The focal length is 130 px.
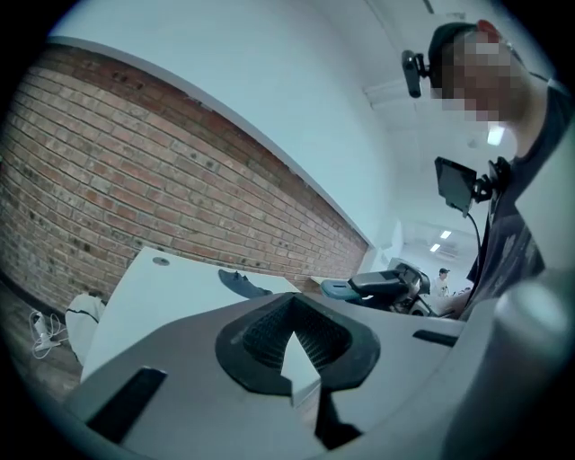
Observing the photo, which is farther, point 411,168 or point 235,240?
point 411,168

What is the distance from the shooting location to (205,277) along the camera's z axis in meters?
0.457

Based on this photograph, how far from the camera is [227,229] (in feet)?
2.207

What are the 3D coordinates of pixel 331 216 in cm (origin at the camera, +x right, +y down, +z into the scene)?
(39.1, -10.1, 123.6)

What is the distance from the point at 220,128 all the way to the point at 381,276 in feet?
2.624

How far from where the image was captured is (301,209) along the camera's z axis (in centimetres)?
97.0

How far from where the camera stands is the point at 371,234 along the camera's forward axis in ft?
5.639

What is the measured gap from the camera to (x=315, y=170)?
79.2 centimetres

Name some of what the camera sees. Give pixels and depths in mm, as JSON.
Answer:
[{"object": "knife", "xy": [340, 288], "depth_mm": 164}]

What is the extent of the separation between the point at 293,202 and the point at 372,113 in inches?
58.52

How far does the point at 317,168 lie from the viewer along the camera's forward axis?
0.801 m

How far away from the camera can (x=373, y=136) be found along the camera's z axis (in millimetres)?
1224

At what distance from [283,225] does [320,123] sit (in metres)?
0.707

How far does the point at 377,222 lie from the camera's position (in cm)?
180.8

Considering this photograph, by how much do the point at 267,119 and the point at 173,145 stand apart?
434 mm

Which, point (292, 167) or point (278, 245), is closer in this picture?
point (292, 167)

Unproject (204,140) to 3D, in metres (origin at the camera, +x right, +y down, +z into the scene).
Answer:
(-0.392, -0.399, 0.498)

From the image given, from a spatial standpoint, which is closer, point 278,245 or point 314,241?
point 278,245
